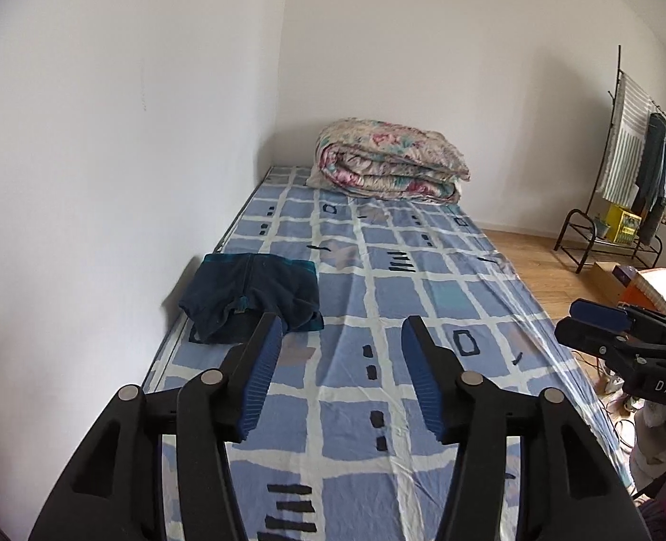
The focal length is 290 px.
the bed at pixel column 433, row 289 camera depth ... 2.6ft.
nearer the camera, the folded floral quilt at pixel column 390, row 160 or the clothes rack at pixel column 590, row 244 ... The folded floral quilt.
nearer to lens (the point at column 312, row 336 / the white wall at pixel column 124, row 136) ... The white wall at pixel column 124, row 136.
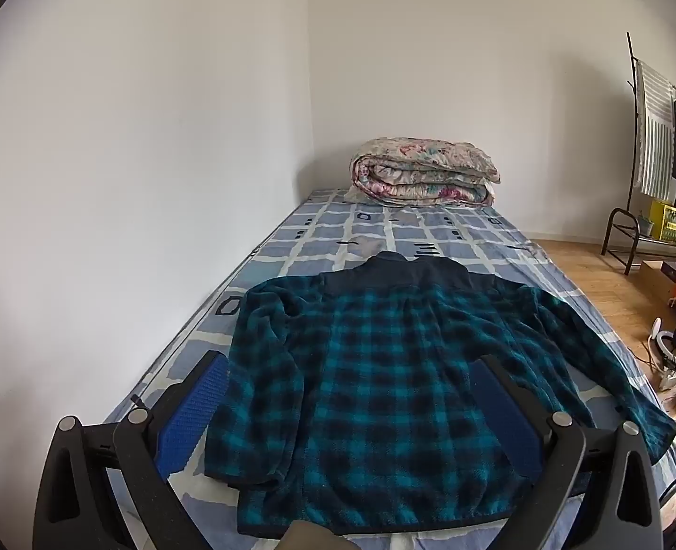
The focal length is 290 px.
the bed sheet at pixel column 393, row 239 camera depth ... 3.2ft.
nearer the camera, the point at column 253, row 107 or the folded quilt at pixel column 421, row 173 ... The point at column 253, row 107.
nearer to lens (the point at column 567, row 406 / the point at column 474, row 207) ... The point at column 567, row 406.
